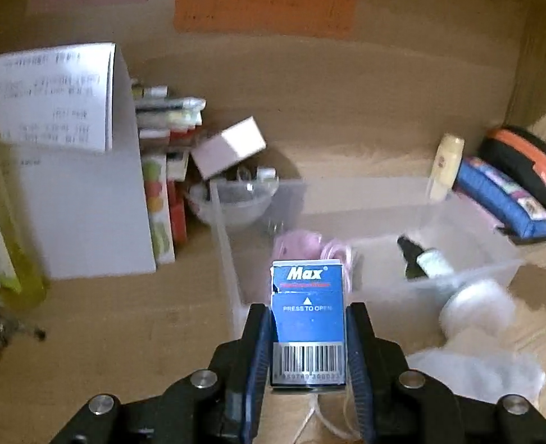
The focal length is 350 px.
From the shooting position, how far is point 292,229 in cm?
36.7

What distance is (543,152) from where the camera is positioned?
369 mm

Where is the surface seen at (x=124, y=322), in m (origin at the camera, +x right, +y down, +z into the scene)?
(-0.129, 0.084, 0.268)

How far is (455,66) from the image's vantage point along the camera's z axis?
419 mm

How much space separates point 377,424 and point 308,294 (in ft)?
0.20

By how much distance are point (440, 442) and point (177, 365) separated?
22.3 cm

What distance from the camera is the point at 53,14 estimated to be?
270mm

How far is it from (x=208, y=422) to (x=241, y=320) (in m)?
0.12

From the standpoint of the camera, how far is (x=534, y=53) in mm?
386

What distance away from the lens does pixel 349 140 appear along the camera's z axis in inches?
17.71

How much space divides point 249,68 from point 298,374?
0.35 metres

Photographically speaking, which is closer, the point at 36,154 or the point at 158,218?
the point at 36,154

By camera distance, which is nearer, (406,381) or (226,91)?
(406,381)

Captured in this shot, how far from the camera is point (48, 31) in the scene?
0.912 feet

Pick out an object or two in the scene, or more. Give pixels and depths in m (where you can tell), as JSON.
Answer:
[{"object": "small dark bottle", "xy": [425, 259], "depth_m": 0.293}, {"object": "small blue Max box", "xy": [308, 313], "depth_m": 0.118}, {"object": "clear plastic bin", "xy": [478, 250]}]

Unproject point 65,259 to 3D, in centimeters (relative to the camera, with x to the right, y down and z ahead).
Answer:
(-20.5, 3.5, 29.4)

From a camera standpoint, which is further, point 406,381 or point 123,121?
point 123,121

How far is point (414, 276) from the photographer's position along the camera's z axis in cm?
30.3
